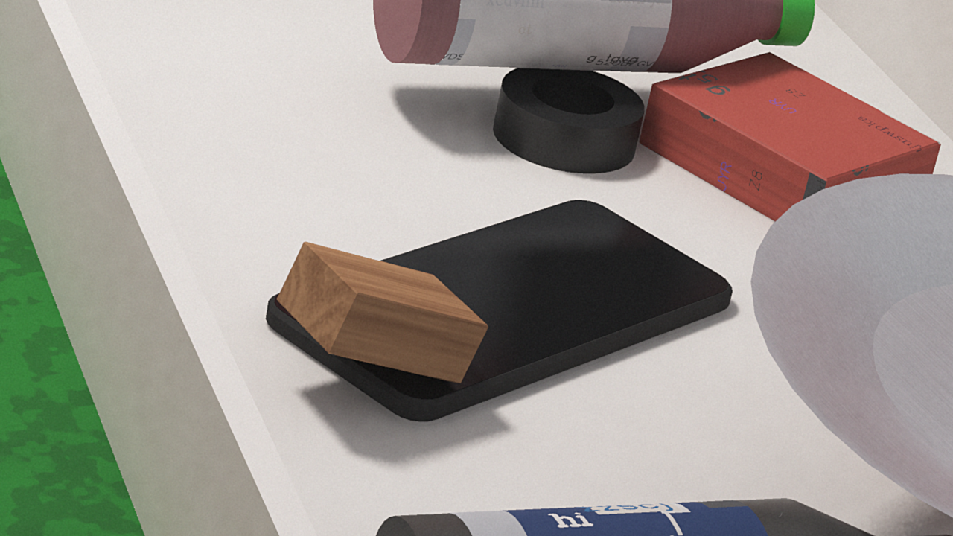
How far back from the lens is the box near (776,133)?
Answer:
approx. 102.6 centimeters
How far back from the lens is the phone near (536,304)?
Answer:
approx. 91.6 centimeters
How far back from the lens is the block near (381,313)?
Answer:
approx. 82.9 centimeters
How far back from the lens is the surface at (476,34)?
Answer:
approx. 101.8 centimeters
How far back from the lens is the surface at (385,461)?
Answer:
approx. 83.0 centimeters
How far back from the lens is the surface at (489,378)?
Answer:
approx. 86.8 centimeters
